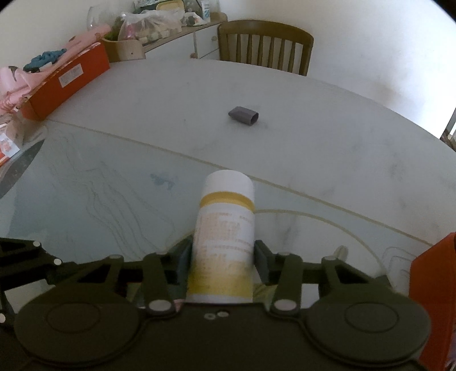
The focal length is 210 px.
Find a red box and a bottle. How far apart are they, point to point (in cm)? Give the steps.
Red box: pixel (91, 63), depth: about 43.5 cm
Bottle: pixel (222, 254), depth: about 12.0 cm
Difference in the image plane: about 56.1 cm
Depth difference = 43.5 - 12.0 = 31.5 cm
Straight-line distance = sqrt(difference in the image plane^2 + depth difference^2) = sqrt(56.1^2 + 31.5^2) = 64.3 cm
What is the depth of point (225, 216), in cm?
13.7
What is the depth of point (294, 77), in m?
0.361
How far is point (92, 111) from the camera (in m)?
0.346
